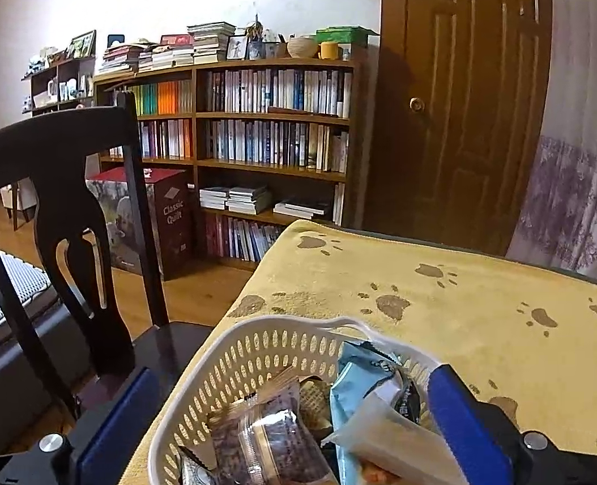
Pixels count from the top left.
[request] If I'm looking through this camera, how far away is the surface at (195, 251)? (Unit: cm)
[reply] roughly 196.1 centimeters
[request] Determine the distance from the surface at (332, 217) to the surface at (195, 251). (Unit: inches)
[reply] roughly 32.3 inches
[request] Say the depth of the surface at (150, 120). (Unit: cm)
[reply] roughly 185.1 centimeters
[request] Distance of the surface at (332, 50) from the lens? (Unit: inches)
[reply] roughly 52.6 inches
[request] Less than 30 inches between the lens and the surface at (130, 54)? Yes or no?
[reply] no
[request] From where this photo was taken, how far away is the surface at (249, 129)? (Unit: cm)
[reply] roughly 167.3 centimeters
